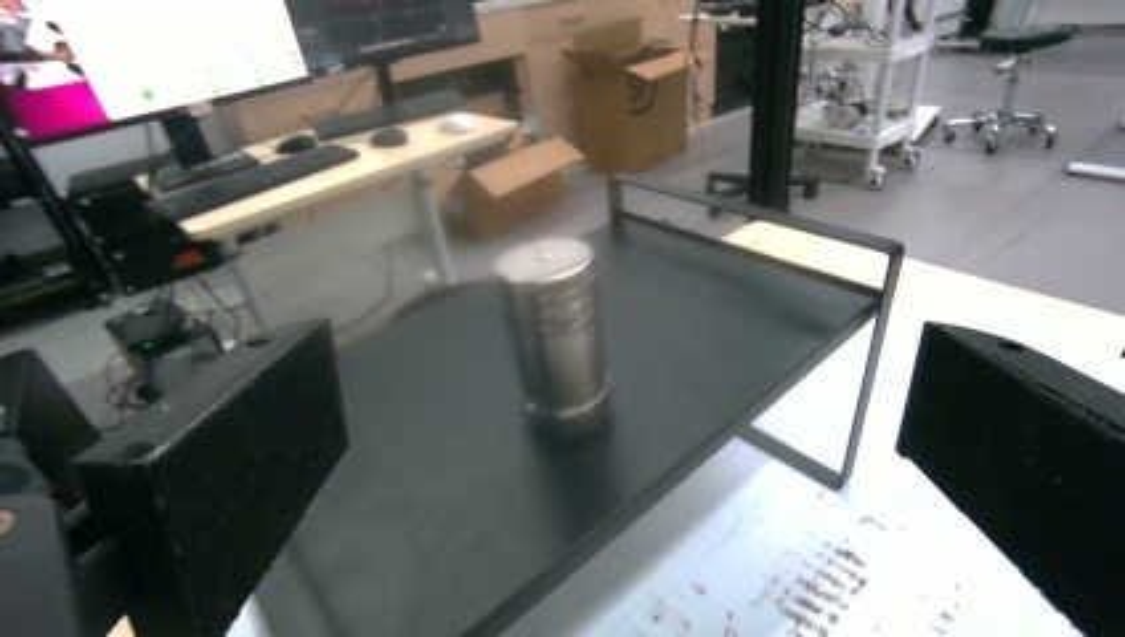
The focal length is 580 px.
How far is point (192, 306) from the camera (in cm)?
223.0
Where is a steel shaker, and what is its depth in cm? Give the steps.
Pixel: (555, 335)
Edges: (540, 239), (572, 430)
Apparent size = sqrt((572 - 540)^2 + (430 - 239)^2) = 194 px
True size: about 8.3 cm
Distance from the camera = focal length * true size / apparent size = 580 * 8.3 / 194 = 24.8 cm
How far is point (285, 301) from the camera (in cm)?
217.7
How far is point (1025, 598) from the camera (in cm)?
31.9
